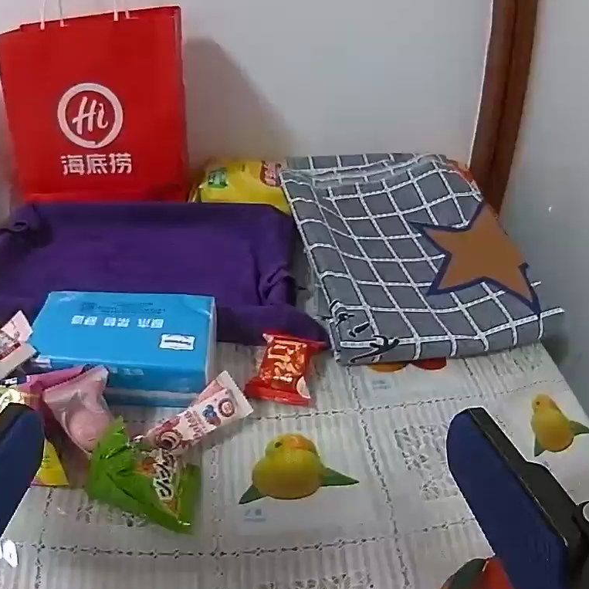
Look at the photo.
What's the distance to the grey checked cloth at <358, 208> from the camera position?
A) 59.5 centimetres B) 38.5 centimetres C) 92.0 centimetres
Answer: A
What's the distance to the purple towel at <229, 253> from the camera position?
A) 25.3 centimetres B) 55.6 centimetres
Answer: B
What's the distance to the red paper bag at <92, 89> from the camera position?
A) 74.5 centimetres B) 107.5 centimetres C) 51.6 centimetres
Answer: C
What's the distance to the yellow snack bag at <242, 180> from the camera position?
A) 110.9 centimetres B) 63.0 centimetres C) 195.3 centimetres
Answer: B
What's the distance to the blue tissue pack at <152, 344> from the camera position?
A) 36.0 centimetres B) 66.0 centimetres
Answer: A
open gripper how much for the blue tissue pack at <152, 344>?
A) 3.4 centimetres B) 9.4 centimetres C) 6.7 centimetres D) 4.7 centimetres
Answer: B
